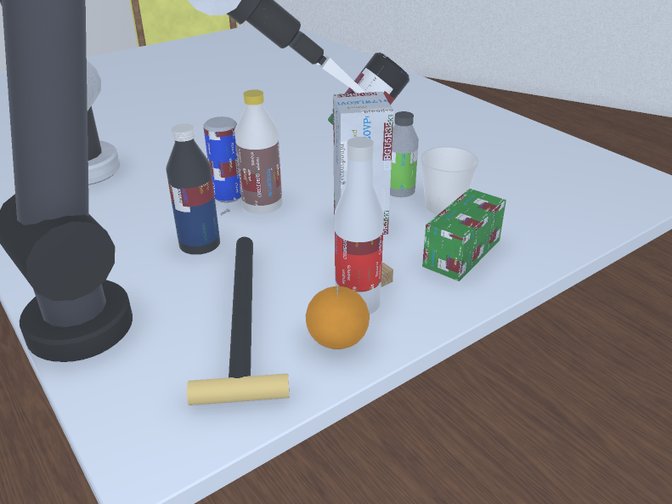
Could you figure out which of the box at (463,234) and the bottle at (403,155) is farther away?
The bottle.
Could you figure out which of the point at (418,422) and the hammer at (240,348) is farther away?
The point at (418,422).
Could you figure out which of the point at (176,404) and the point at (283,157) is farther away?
The point at (283,157).
